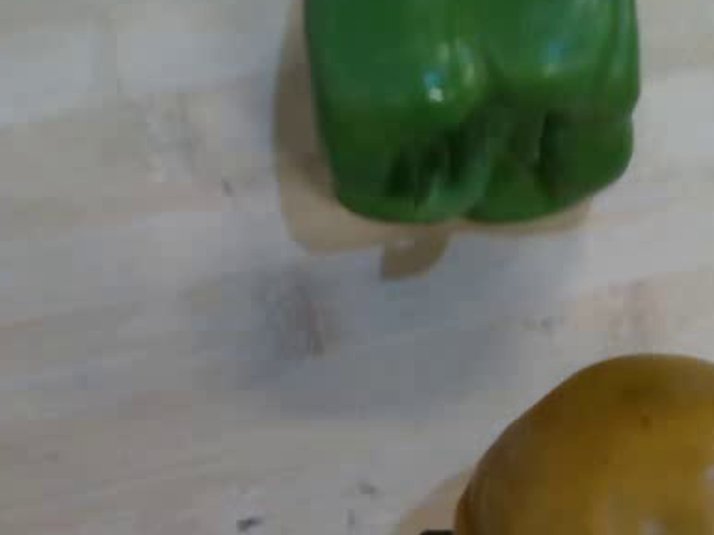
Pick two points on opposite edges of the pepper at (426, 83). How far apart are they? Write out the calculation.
Actual span ≈ 6.4 cm
Endpoints: (311, 83), (638, 83)
Apparent span = 638 - 311 = 327 px
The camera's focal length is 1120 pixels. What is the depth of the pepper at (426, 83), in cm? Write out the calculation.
Distance = focal length · actual span / apparent span = 1120 · 6.4 / 327 = 21.9 cm
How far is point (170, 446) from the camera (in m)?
0.258
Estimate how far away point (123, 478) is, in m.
0.256
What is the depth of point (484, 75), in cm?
21.4
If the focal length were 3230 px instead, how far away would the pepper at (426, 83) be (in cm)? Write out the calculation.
Distance = focal length · actual span / apparent span = 3230 · 6.4 / 327 = 63.2 cm
